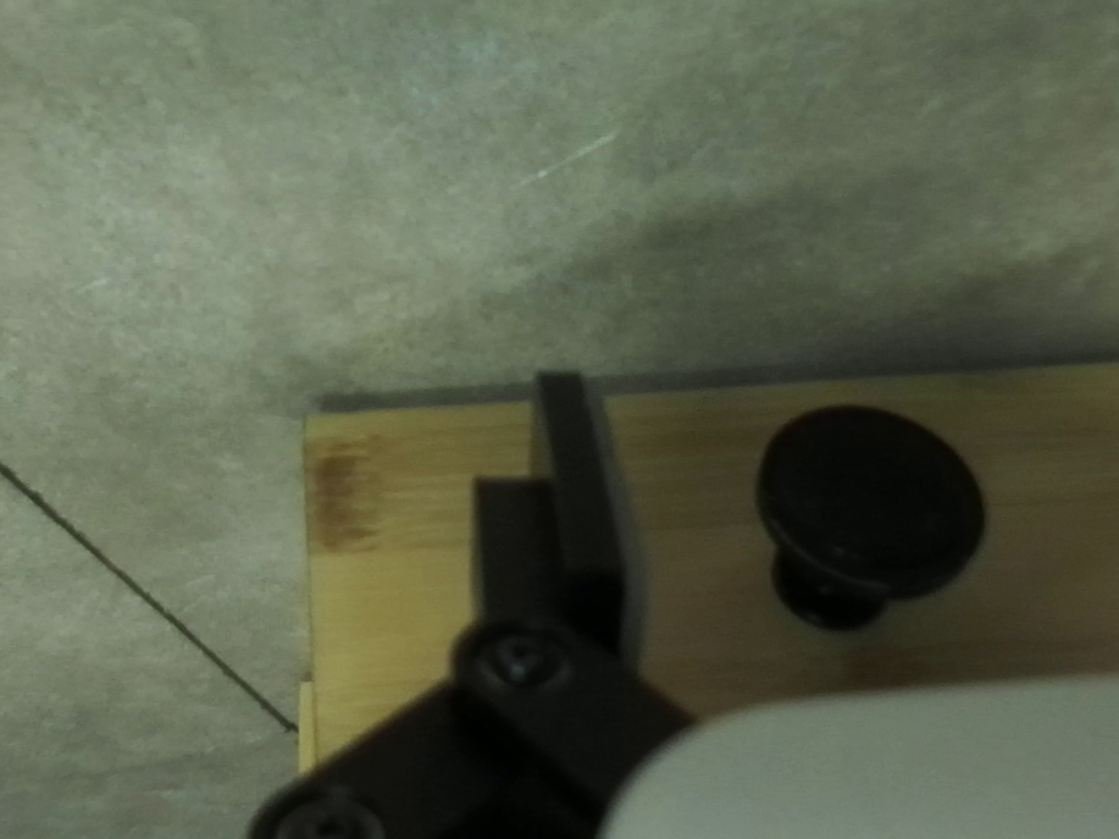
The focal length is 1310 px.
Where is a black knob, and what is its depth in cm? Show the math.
Pixel: (867, 496)
Opposite edges: (816, 409), (906, 598)
Apparent size = sqrt((906 - 816)^2 + (598 - 409)^2) = 209 px
Real size ≈ 3.0 cm
Depth = focal length * real size / apparent size = 1310 * 3.0 / 209 = 18.8 cm
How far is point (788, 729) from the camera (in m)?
0.08
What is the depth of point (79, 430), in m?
0.22
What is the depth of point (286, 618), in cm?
28.5
